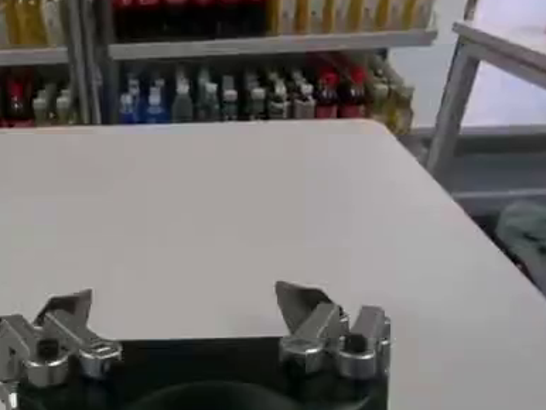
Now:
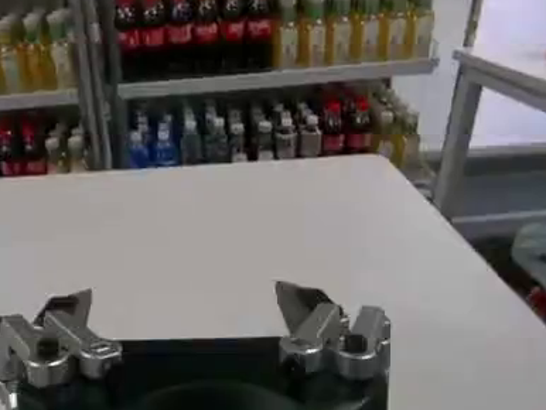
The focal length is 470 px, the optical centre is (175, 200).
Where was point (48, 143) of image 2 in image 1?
[36, 103]
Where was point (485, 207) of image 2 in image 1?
[473, 185]
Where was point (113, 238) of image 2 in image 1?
[98, 195]
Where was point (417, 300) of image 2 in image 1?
[407, 265]
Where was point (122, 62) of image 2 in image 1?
[114, 22]
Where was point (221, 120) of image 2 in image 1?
[214, 86]
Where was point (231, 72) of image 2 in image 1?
[226, 36]
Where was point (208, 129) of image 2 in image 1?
[201, 95]
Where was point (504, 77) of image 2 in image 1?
[504, 50]
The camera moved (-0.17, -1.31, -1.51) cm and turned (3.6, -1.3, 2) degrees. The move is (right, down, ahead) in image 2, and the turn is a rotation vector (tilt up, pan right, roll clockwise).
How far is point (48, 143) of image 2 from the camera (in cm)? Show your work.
In image 1: (36, 103)
Lens distortion: small
Corrected for the turn = (36, 103) rotated by (-3.6, 1.3, -2) degrees = (46, 139)
Shift in y = 139 - 143 = -4 px, too small to triangulate
Estimated depth ≈ 139.2 cm
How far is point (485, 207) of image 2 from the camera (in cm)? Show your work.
In image 1: (473, 185)
Lens distortion: small
Corrected for the turn = (473, 185) rotated by (-3.6, 1.3, -2) degrees = (488, 204)
Shift in x = 488 - 485 = 3 px, too small to triangulate
Estimated depth ≈ 191.8 cm
